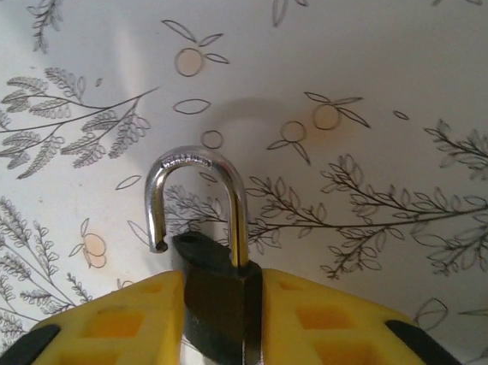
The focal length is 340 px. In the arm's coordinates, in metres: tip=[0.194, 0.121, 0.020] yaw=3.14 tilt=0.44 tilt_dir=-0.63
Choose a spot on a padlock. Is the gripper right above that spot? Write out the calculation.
Padlock: pixel (210, 257)
Going straight down, the gripper lands at: (220, 286)
Gap right in the picture ≈ -0.002 m
Gap up in the picture ≈ 0.010 m
Picture right, in the arm's axes = (cos(yaw), sin(yaw)) = (cos(3.14), sin(3.14)) = (-1.000, 0.002)
Picture up, in the arm's axes = (-sin(yaw), cos(yaw)) = (-0.002, -1.000)
Move = gap right × picture right + gap up × picture up = -0.002 × (-1.000, 0.002) + 0.010 × (-0.002, -1.000) = (0.002, -0.010) m
Target = tip + move = (0.194, 0.121) + (0.002, -0.010) = (0.196, 0.111) m
Length of the move = √(0.002² + (-0.010)²) = 0.010 m
Lined up (within 0.02 m)? 0.010 < 0.02, so yes
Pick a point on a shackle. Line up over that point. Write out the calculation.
Shackle: pixel (194, 161)
Going straight down, the gripper lands at: (220, 286)
Gap right in the picture ≈ -0.006 m
Gap up in the picture ≈ 0.036 m
Picture right, in the arm's axes = (cos(yaw), sin(yaw)) = (cos(3.14), sin(3.14)) = (-1.000, 0.002)
Picture up, in the arm's axes = (-sin(yaw), cos(yaw)) = (-0.002, -1.000)
Move = gap right × picture right + gap up × picture up = -0.006 × (-1.000, 0.002) + 0.036 × (-0.002, -1.000) = (0.006, -0.036) m
Target = tip + move = (0.194, 0.121) + (0.006, -0.036) = (0.200, 0.085) m
Length of the move = √(0.006² + (-0.036)²) = 0.036 m
Lined up before moving (within 0.02 m)? 0.036 ≥ 0.02, so no
